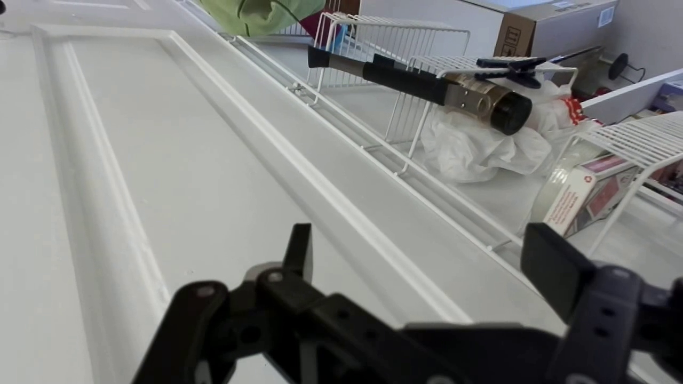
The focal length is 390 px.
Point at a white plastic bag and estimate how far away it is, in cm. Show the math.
Location: (468, 150)
Opposite edges: (420, 137), (538, 166)
Size in pixels = sqrt((538 - 420)^2 + (166 - 137)^2) = 122 px
Physical size: about 13.7 cm
Depth = focal length * physical size / size in pixels = 390 * 13.7 / 122 = 43.8 cm
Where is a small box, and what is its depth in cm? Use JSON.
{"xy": [594, 190], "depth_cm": 28.8}
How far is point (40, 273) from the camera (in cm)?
25.7
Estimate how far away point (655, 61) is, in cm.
134.4
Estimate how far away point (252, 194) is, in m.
0.373
